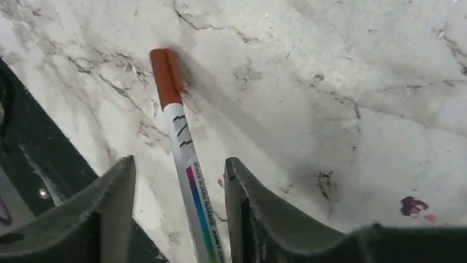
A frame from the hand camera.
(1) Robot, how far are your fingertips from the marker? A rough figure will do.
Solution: 1 cm
